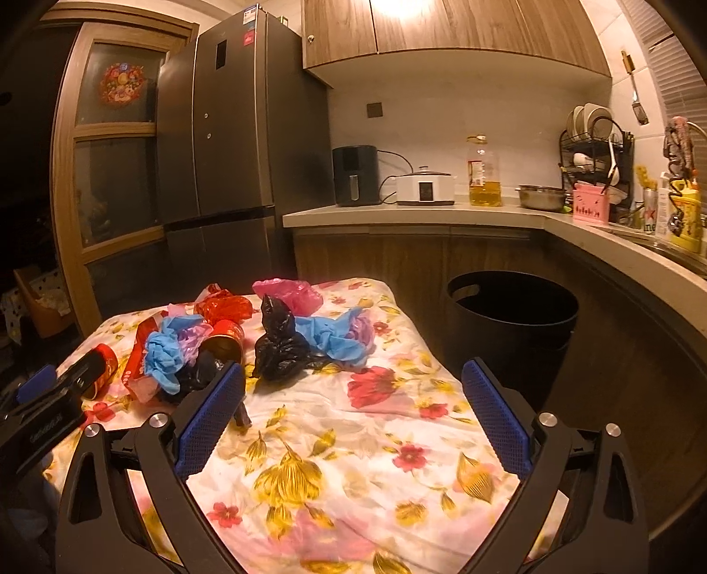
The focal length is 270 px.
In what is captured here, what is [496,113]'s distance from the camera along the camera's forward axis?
1075 mm

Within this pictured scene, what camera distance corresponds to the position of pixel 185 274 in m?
1.201

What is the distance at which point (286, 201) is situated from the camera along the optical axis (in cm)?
106.7

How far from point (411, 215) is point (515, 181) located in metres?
0.791

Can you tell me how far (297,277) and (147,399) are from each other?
3.065 feet

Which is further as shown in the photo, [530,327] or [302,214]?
[302,214]

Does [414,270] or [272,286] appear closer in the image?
[272,286]

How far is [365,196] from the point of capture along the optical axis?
4.020ft

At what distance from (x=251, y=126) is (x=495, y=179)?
41.23 inches

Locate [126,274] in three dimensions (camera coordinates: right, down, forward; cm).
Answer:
(-113.7, -7.4, 103.3)

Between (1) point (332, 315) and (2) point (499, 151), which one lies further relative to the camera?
(2) point (499, 151)

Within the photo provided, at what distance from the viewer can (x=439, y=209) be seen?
0.875 m

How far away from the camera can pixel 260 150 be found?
86.3 cm

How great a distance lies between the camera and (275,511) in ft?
0.559

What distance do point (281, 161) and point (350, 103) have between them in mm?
686

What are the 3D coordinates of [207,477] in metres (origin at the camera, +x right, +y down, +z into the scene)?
(-0.139, 0.181, 0.188)

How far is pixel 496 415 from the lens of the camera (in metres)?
0.080
